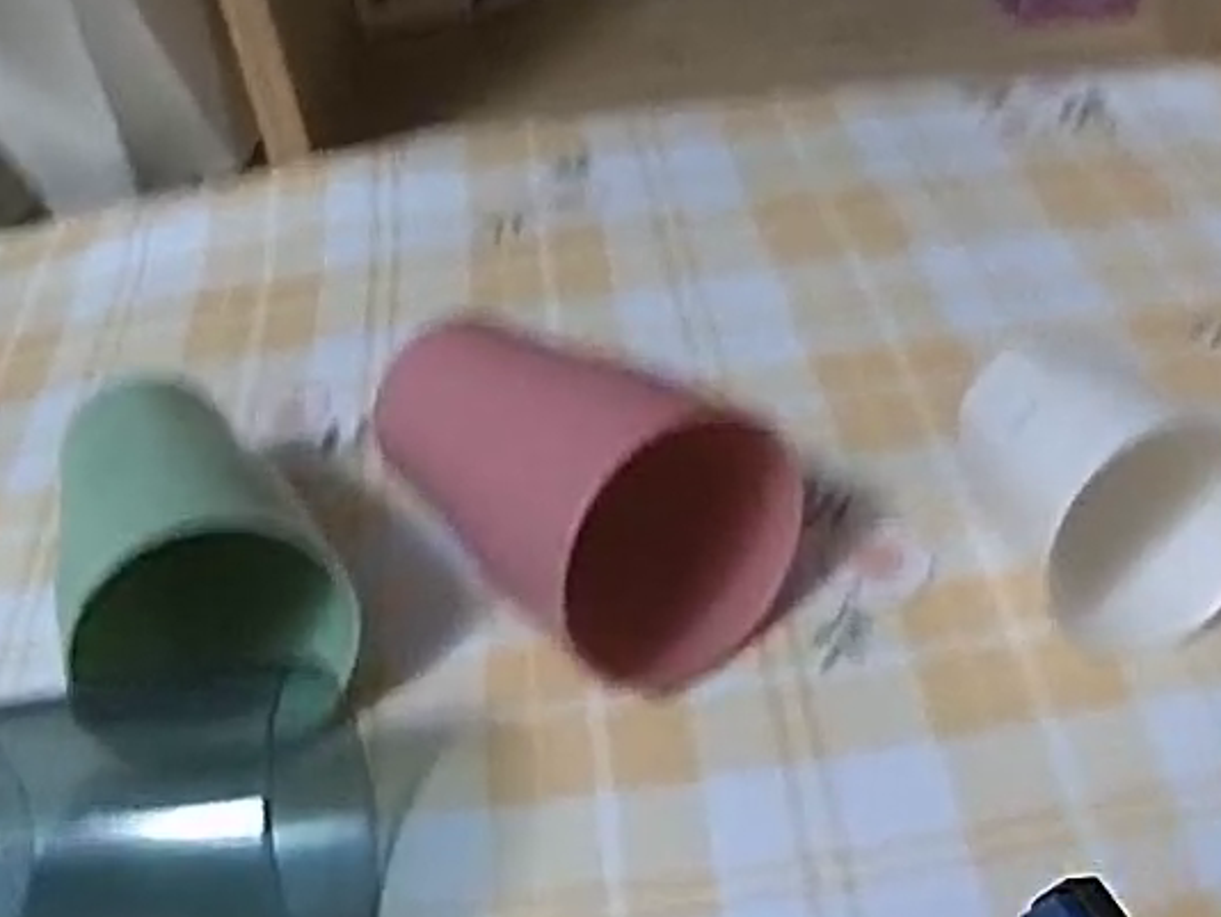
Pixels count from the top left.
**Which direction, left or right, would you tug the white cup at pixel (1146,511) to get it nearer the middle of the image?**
left

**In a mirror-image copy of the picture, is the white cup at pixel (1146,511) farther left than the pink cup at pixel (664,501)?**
yes

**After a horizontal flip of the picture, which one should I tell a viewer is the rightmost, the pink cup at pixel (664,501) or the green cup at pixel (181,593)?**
the green cup

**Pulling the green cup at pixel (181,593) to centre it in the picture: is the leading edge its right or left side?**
right

